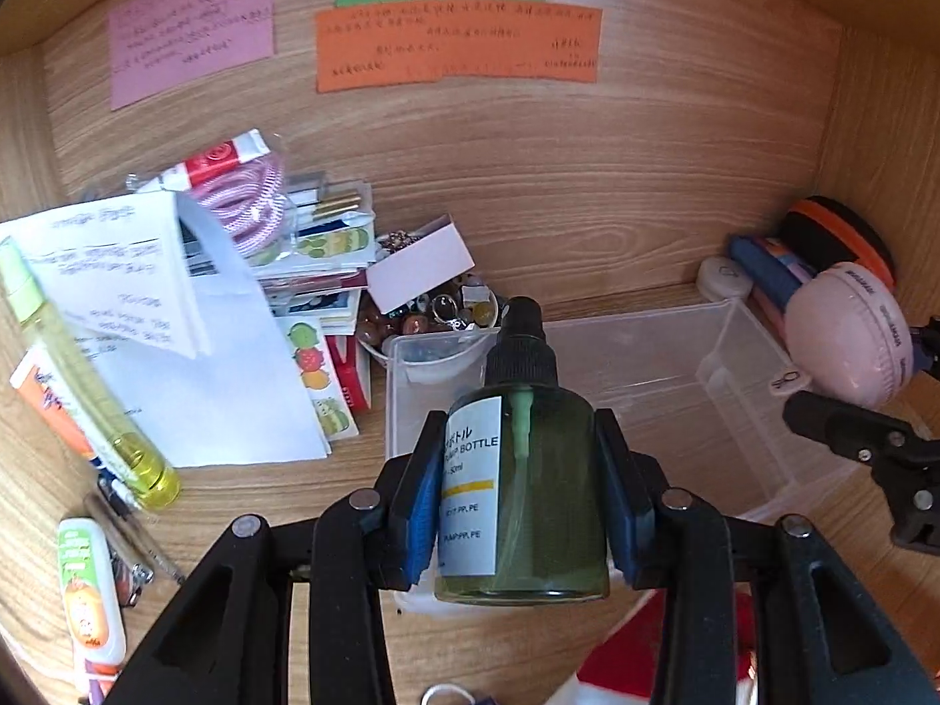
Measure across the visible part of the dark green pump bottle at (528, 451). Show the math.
Actual size ≈ 3.5 cm
Endpoints: (445, 451), (593, 451)
Apparent size = 593 − 445 = 148 px
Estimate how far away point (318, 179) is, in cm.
24.3
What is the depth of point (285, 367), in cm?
20.7
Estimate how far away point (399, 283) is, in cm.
25.9
